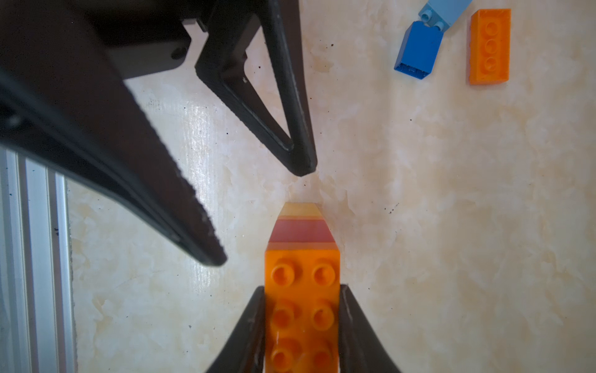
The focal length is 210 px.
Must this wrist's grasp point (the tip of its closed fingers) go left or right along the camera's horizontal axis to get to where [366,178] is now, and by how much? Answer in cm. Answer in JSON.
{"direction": "right", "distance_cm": 7.1}

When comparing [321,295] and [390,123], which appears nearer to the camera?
[321,295]

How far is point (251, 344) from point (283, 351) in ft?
0.07

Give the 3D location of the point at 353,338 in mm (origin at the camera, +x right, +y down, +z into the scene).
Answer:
(18, 49, 69)

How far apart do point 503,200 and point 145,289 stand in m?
0.40

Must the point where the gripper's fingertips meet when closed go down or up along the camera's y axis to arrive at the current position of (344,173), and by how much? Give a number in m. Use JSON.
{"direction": "up", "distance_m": 0.058}

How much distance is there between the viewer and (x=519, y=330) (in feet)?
0.77

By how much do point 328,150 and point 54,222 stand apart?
29.7 cm

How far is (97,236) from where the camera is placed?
22.0 cm

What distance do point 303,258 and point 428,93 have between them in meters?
0.22

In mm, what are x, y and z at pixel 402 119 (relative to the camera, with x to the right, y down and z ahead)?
(108, -59, 219)

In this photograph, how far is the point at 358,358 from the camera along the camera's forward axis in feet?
0.21

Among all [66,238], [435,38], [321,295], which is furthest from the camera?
[66,238]

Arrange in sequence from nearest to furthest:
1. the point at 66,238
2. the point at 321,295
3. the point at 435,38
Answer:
the point at 321,295 → the point at 435,38 → the point at 66,238

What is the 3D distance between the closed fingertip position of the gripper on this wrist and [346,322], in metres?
0.03

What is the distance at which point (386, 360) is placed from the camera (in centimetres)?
6.1

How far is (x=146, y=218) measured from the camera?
62mm

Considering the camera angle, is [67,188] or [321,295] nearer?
[321,295]

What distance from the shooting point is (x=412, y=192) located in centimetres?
22.3

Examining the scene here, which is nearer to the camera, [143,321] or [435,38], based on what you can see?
[435,38]

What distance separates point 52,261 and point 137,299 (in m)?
0.10

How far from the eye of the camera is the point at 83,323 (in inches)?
8.86

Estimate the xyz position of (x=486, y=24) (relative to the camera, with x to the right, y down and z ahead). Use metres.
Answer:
(0.182, -0.141, 0.202)

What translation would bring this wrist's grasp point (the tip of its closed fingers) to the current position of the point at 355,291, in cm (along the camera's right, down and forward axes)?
(6.1, 6.3, 13.2)

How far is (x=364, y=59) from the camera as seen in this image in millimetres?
215

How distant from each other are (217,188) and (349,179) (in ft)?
0.46

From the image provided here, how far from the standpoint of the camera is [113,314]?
22.5 cm
